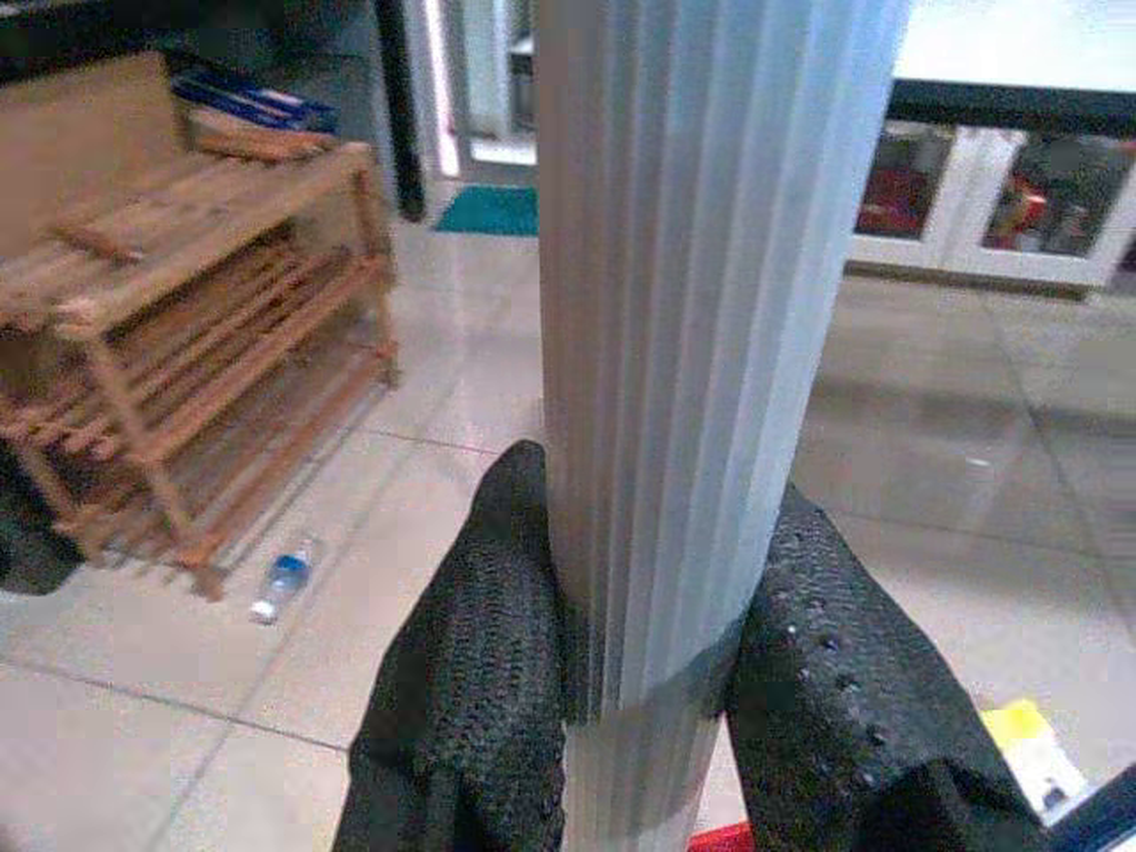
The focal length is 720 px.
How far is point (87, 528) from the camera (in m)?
0.985
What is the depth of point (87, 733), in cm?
84.8
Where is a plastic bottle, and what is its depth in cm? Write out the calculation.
Position in the image: (290, 572)
Edge pixels: (255, 619), (315, 538)
Apparent size = √((315 - 255)² + (619 - 538)²) = 101 px
Real size ≈ 14.1 cm
Depth = focal length · real size / apparent size = 720 · 14.1 / 101 = 100.5 cm
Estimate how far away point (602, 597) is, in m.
0.066
